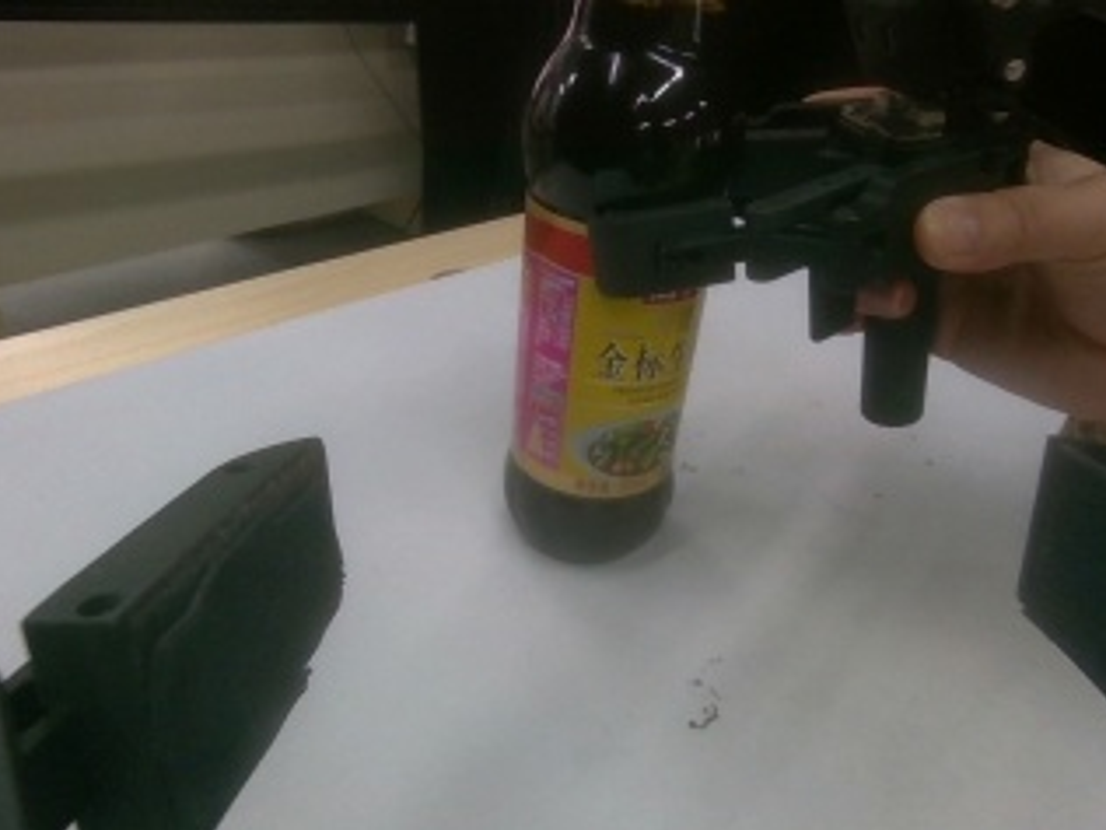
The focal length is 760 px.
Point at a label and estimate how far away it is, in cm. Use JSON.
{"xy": [603, 344], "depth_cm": 23.2}
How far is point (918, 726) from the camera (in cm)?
24.4
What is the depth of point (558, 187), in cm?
21.3
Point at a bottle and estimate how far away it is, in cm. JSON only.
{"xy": [631, 110], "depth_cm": 20.0}
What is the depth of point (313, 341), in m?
0.399
